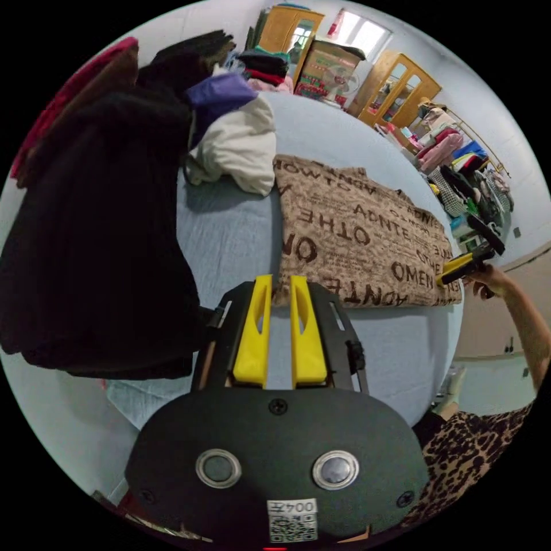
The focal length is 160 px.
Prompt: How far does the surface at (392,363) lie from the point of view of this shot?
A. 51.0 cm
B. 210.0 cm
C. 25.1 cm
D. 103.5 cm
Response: C

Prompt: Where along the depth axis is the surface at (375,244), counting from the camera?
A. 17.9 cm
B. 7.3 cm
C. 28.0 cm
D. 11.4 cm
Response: C

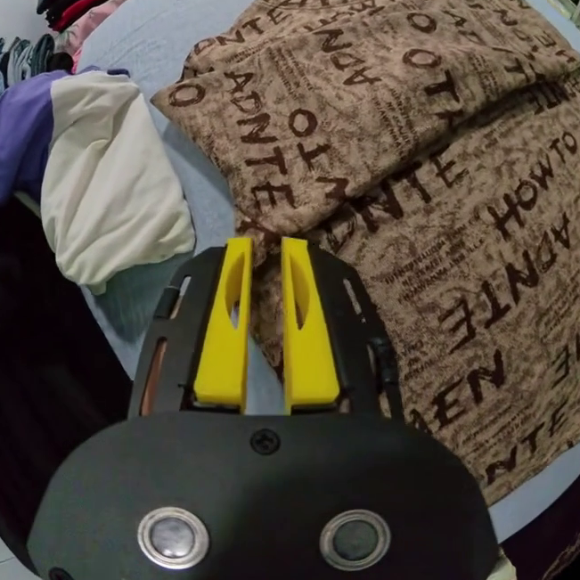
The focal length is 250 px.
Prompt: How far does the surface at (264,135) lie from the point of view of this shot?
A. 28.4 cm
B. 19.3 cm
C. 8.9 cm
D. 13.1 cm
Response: B

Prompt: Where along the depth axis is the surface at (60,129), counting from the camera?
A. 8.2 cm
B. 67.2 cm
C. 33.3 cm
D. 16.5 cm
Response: D

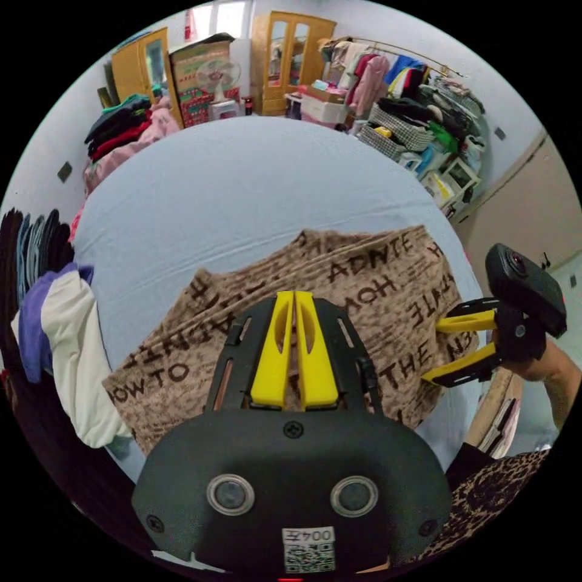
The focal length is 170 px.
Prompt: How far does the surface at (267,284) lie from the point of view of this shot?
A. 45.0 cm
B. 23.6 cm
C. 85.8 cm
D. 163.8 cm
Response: B

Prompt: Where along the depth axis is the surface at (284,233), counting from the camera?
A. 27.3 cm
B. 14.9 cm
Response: A

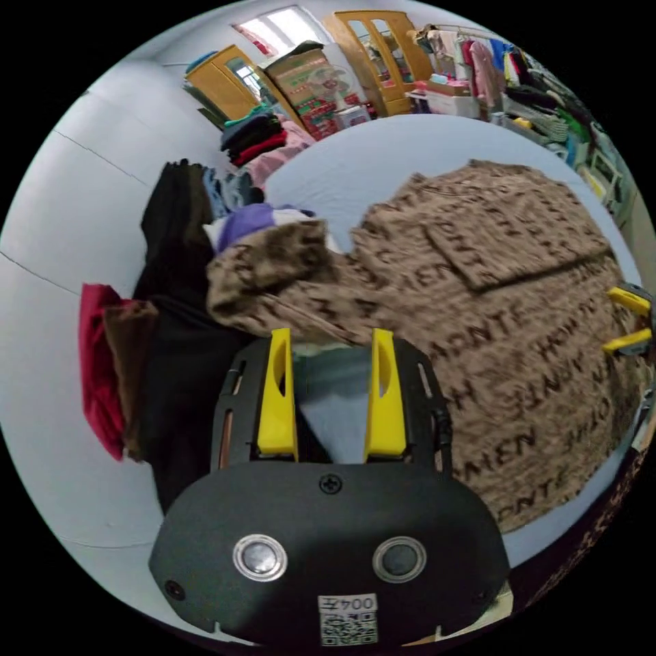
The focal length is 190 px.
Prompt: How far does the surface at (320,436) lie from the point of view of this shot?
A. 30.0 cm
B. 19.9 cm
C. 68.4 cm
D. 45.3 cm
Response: A

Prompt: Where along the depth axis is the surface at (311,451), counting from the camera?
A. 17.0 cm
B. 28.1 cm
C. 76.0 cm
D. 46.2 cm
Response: B

